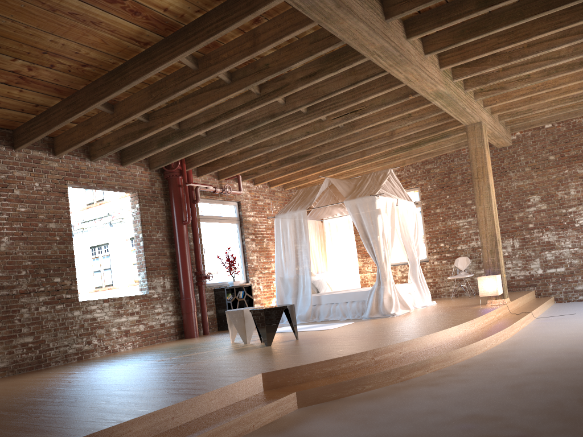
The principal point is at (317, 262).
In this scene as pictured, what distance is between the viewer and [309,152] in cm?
998

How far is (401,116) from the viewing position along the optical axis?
351 inches

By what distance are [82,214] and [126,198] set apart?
376 cm

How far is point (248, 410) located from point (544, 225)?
8.69 metres

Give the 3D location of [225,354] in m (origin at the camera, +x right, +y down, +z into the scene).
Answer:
(-1.11, 1.13, 6.13)

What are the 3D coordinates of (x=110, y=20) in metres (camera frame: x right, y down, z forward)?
(-2.02, -2.36, 4.89)

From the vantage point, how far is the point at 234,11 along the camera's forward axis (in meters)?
4.84

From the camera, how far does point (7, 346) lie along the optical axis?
6671 millimetres

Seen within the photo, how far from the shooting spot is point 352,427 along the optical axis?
11.8ft

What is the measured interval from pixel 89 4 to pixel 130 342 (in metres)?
5.28

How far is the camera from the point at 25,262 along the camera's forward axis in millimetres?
6999

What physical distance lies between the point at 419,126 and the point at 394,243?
3658 millimetres

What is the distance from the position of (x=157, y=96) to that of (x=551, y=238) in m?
8.17

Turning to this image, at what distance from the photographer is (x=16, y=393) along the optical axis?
5.07m

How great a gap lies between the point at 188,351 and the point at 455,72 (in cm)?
546

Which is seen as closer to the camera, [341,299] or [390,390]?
[390,390]

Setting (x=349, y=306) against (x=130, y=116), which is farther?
(x=349, y=306)

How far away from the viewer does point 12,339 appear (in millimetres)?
6735

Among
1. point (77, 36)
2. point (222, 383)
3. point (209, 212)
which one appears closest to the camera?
point (222, 383)

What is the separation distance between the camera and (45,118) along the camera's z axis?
6601 mm

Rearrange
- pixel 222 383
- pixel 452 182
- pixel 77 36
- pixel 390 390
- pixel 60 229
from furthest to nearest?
1. pixel 452 182
2. pixel 60 229
3. pixel 77 36
4. pixel 390 390
5. pixel 222 383

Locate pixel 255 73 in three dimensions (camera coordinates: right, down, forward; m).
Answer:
(-0.77, -2.33, 6.20)

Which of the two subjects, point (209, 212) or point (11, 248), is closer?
point (11, 248)
